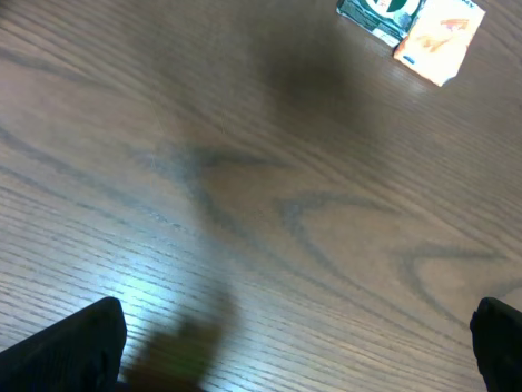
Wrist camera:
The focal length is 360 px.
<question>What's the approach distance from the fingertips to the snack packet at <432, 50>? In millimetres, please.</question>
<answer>Still 248mm.</answer>
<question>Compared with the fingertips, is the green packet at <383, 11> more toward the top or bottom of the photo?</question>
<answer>The green packet at <383, 11> is nearer the top of the photo than the fingertips.</answer>
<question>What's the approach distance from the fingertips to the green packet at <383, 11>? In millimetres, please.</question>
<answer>Still 256mm.</answer>
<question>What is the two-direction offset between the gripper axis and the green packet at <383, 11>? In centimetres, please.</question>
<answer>Go 7.2cm to the right and 7.6cm up.</answer>
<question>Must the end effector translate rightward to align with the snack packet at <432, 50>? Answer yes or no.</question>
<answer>yes</answer>
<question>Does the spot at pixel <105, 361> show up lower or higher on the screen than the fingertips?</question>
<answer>In the photo, the spot at pixel <105, 361> appears lower than the fingertips.</answer>
